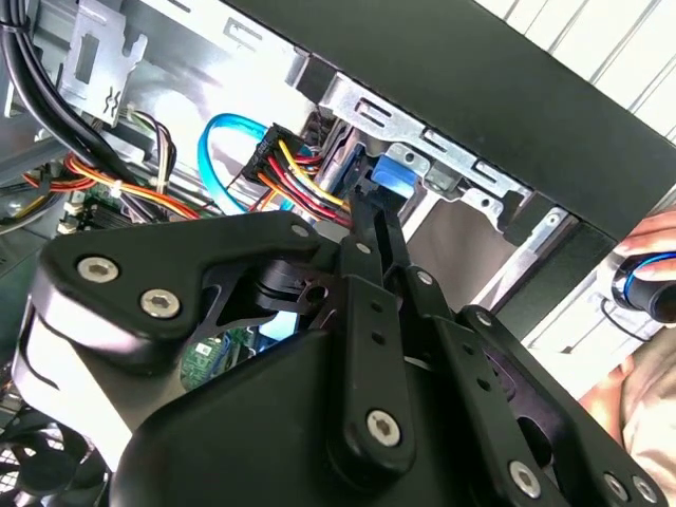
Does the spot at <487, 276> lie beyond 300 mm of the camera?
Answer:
Nope.
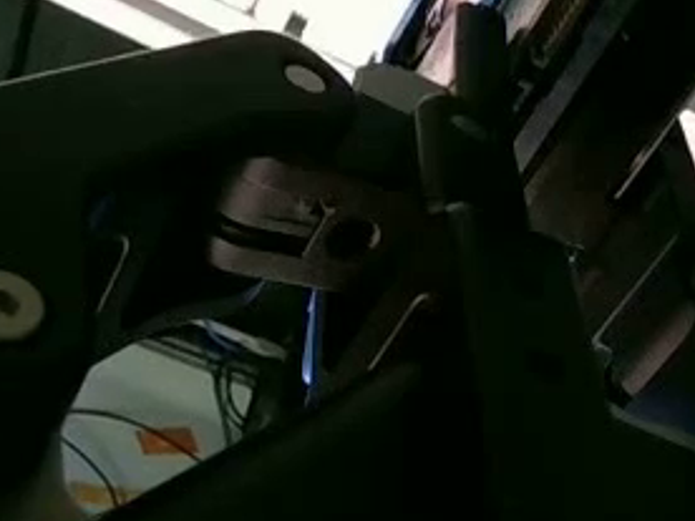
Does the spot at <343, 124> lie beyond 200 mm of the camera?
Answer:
Nope.
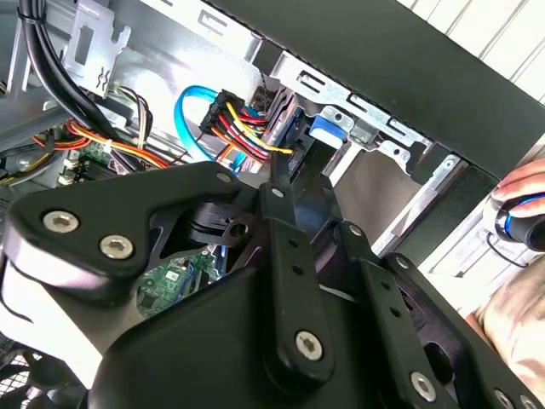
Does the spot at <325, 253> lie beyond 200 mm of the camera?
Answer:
Nope.
